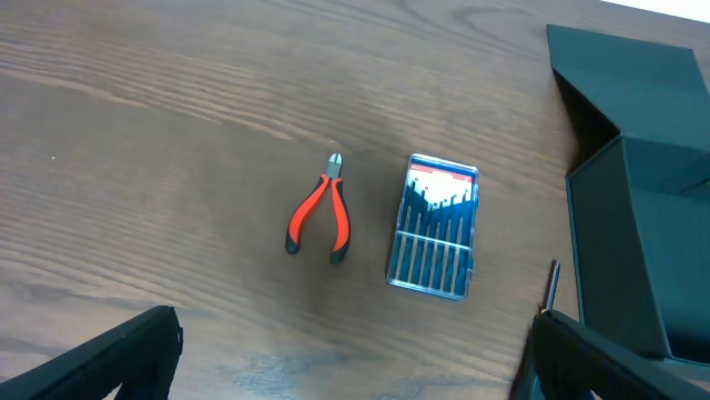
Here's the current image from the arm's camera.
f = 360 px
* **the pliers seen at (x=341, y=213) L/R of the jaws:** Left
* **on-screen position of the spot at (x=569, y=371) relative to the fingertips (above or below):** Below
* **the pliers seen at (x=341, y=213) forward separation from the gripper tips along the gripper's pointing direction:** 22 cm
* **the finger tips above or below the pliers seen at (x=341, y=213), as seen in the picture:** Below
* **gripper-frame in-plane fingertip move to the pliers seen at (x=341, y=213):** Left by 1 cm, then down by 9 cm
